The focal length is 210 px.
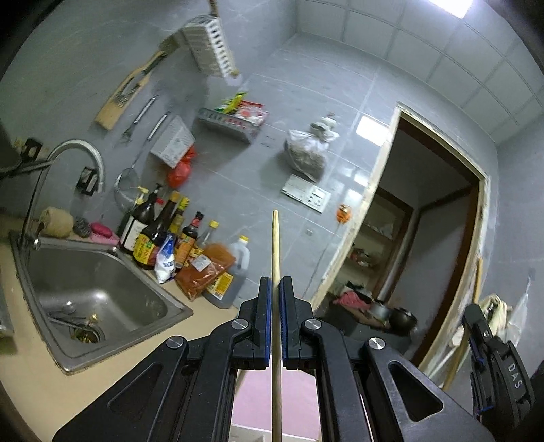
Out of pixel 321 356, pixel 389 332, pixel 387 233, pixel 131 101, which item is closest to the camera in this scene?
pixel 321 356

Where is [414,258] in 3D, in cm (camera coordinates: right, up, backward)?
(128.5, -26.5, -156.7)

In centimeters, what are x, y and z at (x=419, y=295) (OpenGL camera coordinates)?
(109.8, -49.9, -123.5)

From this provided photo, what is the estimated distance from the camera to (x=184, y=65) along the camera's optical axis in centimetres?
50.8

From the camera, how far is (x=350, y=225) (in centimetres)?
75.7

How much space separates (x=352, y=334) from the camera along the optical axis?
1.018m

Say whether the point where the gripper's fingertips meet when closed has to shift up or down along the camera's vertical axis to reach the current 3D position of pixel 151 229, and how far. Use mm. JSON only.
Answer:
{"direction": "up", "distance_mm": 36}

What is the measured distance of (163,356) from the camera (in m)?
0.061

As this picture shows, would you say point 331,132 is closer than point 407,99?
Yes

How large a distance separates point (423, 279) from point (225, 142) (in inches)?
64.19

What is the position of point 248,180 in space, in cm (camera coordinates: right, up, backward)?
(-9.8, 19.1, -79.9)

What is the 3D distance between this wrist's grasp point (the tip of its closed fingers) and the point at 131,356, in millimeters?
298

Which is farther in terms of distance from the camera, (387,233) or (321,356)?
(387,233)

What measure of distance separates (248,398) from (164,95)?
857 millimetres

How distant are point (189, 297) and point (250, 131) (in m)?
0.627

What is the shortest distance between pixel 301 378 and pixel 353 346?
478mm

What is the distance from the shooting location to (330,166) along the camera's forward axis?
785 mm

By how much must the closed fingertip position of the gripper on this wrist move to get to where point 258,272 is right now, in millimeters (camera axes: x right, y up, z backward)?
(-54, -123, -620)

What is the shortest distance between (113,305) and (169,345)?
631 millimetres

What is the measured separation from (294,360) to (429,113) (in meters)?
1.352

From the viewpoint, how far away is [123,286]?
49.4 cm

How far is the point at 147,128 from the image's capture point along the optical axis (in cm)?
54.5

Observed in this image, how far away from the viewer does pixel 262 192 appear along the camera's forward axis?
788 millimetres

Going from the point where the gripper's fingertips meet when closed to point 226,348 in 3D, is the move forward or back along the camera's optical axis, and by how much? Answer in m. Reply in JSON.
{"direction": "back", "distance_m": 0.061}

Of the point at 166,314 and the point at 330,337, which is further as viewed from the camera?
the point at 166,314

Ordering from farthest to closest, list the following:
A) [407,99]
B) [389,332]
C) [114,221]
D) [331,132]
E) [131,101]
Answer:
1. [389,332]
2. [407,99]
3. [331,132]
4. [114,221]
5. [131,101]

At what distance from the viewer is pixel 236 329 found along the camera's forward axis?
81 mm
